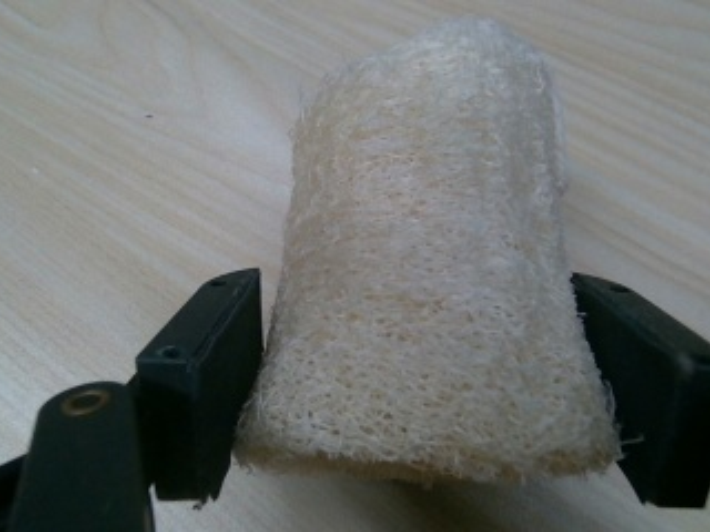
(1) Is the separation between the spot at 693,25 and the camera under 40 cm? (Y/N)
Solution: Y
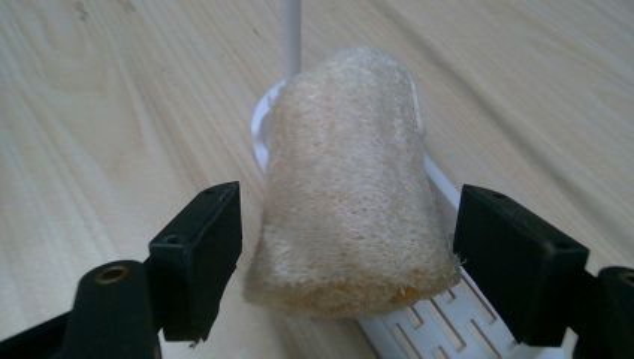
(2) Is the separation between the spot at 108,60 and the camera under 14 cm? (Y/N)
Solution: N
